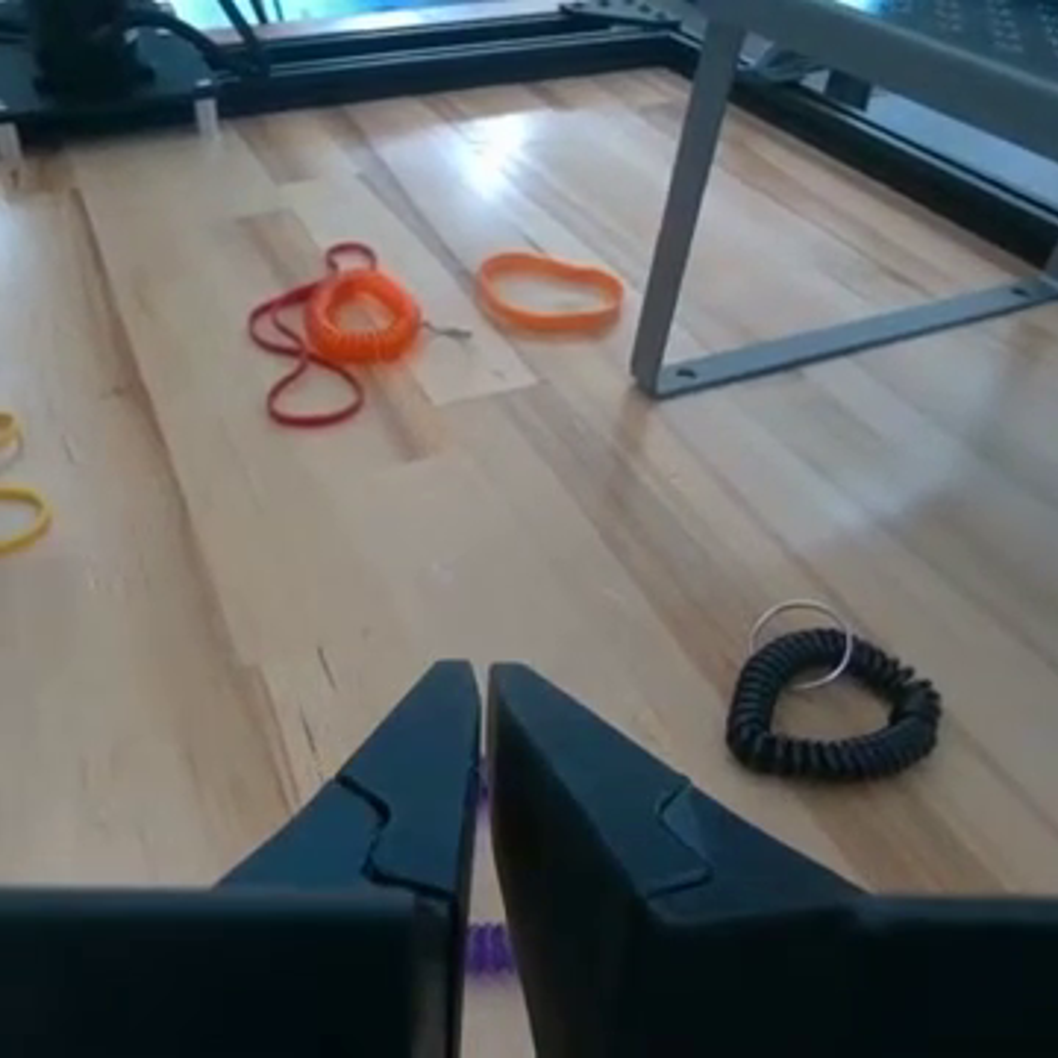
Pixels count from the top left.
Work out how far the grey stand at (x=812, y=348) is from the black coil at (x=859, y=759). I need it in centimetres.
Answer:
Just about 19.7 cm.
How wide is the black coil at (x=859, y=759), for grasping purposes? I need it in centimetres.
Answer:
My estimate is 5.0 cm.
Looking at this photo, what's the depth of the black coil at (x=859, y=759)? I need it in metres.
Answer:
Roughly 0.219 m.
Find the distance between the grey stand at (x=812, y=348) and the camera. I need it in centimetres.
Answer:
That's 36.4 cm.
